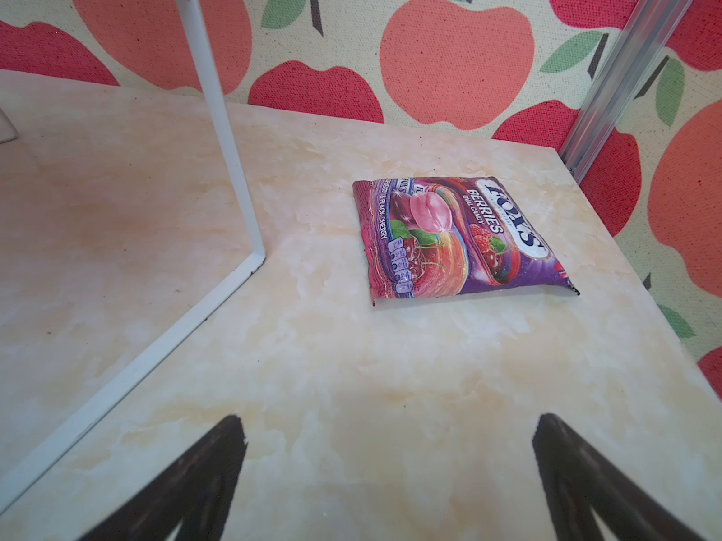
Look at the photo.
**Report the depth value at the surface at (401, 484).
[A] 217 millimetres [B] 150 millimetres**
[B]

**Report the depth value at the surface at (300, 304).
[A] 427 millimetres [B] 211 millimetres**
[B]

**Report the depth value at the surface at (179, 185).
[A] 88 millimetres [B] 282 millimetres [C] 157 millimetres [D] 506 millimetres**
[B]

**Report the depth value at the surface at (646, 69).
[A] 303 millimetres [B] 525 millimetres**
[A]

**Report the depth value at the surface at (383, 41).
[A] 165 millimetres [B] 349 millimetres**
[B]

**Report the depth value at the surface at (669, 502).
[A] 98 millimetres [B] 146 millimetres [C] 43 millimetres [D] 65 millimetres**
[B]

**The surface at (153, 354): more than 90 millimetres from the lens or not?
[A] No [B] Yes**
[B]

**How distant is the surface at (646, 69) from the surface at (300, 304)?
[A] 3301 millimetres [B] 441 millimetres [C] 1687 millimetres [D] 862 millimetres**
[B]

